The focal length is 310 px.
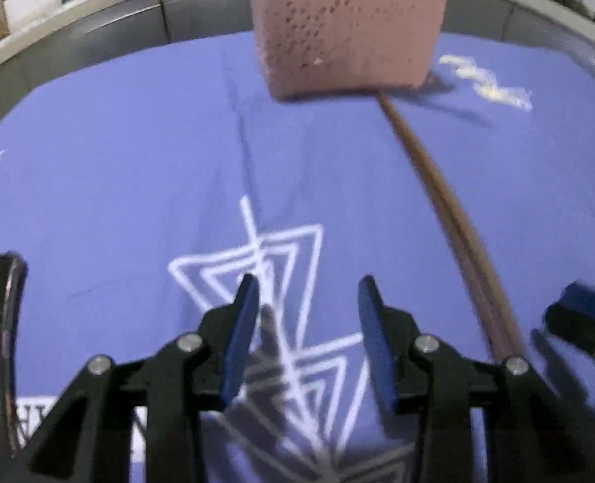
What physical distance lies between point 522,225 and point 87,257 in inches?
10.81

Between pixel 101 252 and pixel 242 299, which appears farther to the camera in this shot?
pixel 101 252

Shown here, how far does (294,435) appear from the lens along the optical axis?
0.373ft

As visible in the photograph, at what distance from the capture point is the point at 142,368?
7.6 cm

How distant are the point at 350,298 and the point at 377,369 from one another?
6.1 cm

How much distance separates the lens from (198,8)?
0.54m

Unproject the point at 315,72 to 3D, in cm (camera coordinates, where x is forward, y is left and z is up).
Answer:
(21.9, -1.4, 13.3)

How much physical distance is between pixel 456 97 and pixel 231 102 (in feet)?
0.68

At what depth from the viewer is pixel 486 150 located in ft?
0.67

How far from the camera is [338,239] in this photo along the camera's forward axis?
16.3 cm

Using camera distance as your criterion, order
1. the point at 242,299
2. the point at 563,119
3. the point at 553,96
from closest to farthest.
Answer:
the point at 242,299 < the point at 563,119 < the point at 553,96

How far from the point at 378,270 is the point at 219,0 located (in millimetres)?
721

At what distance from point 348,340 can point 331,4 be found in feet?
0.70

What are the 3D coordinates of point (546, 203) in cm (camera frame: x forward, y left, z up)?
(17.4, -18.4, 2.3)

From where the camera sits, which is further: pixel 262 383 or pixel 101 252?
pixel 101 252

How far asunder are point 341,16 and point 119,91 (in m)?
0.24

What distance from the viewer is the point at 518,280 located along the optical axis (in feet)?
0.48

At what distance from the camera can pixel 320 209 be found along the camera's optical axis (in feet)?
0.57

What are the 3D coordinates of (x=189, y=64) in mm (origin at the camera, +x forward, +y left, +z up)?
(294, 125, 197)

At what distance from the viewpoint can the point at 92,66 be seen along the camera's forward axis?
34.2 cm

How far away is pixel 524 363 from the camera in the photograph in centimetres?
6.4

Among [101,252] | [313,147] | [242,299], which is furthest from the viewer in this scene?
[313,147]
